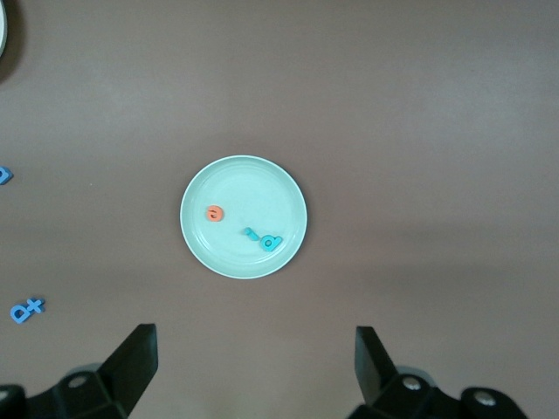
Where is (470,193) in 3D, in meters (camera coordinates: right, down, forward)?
(0.306, -0.028, 0.544)

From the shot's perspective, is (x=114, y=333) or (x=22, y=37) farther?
(x=114, y=333)

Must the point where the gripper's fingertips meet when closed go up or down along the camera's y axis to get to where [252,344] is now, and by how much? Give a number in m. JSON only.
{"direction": "down", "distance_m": 0.177}

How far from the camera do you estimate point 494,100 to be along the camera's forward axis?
1.697ft

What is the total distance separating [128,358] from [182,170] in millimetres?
449

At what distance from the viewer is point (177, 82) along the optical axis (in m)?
0.52

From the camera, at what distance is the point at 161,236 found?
1.849 ft

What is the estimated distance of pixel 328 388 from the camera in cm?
61.3

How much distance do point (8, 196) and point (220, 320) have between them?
0.41 meters

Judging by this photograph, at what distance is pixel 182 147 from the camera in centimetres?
53.6

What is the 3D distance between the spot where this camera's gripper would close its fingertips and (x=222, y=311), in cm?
44.9

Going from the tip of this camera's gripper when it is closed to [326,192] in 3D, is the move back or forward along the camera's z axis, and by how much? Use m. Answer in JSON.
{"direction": "forward", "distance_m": 0.382}

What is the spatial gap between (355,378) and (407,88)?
1.652ft

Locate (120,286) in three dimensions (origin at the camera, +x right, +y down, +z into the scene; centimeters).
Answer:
(-27.8, 13.2, 58.2)

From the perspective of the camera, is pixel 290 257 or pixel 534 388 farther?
pixel 534 388

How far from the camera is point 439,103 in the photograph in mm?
519

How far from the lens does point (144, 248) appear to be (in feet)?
1.86

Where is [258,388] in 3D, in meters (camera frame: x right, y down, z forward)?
(-0.043, 0.324, 0.615)

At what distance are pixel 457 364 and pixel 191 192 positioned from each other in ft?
1.81

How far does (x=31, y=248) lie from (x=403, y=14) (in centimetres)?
70.9

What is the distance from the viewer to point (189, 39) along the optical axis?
0.51m

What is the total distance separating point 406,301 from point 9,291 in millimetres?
692

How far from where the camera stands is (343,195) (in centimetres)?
54.7

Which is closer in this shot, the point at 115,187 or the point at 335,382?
the point at 115,187

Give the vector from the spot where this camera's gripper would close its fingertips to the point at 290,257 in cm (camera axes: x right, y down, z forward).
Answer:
(2.5, 1.6, 37.8)
